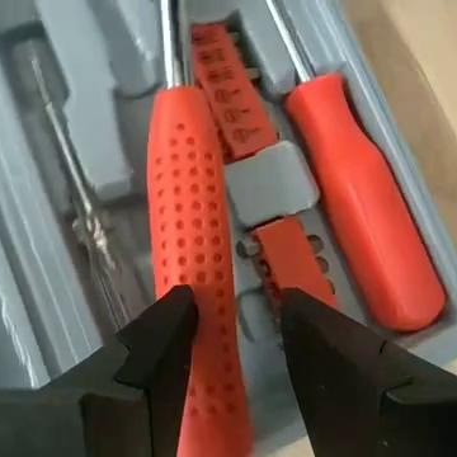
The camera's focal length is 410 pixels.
If the robot shifts sideways to the camera's right, does it go toward or away from the screwdriver located at (366, 217)?
toward
Starting above the screwdriver located at (366, 217), does the gripper need to move left in the image to reach the red hammer handle located at (194, 241)?
yes
